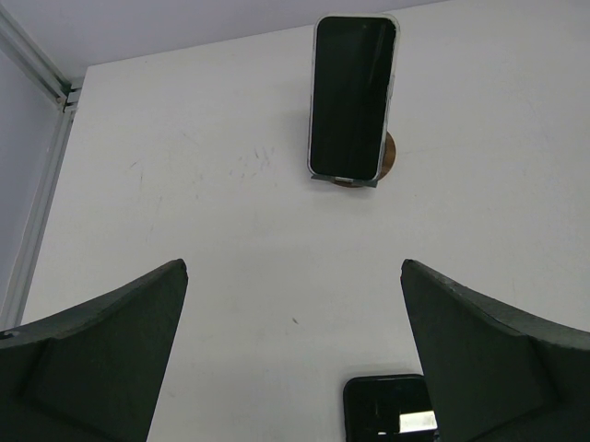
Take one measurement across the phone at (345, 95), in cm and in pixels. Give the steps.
Actual span ~ 7.1 cm
Endpoints: (313, 91), (388, 101)
Span in the image = sqrt((388 - 313)**2 + (101 - 91)**2) = 76 px
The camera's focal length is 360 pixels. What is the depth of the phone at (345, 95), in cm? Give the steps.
Distance = focal length * actual span / span in the image = 360 * 7.1 / 76 = 33.6 cm
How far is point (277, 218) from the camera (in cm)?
39.5
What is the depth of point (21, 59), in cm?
52.0
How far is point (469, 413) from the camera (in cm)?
9.1
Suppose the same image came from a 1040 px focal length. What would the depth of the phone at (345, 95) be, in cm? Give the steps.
Distance = focal length * actual span / span in the image = 1040 * 7.1 / 76 = 97.2 cm
